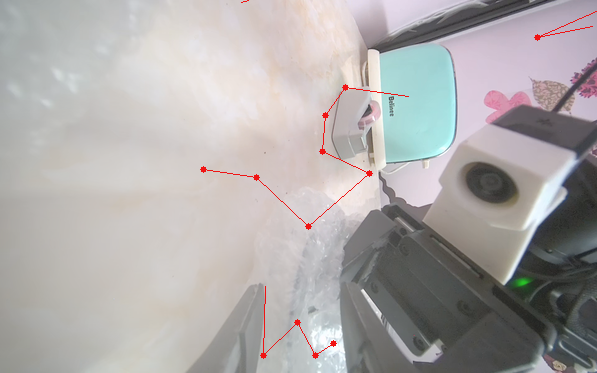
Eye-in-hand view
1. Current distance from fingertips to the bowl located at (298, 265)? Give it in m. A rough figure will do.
Around 0.02 meters, I'd say.
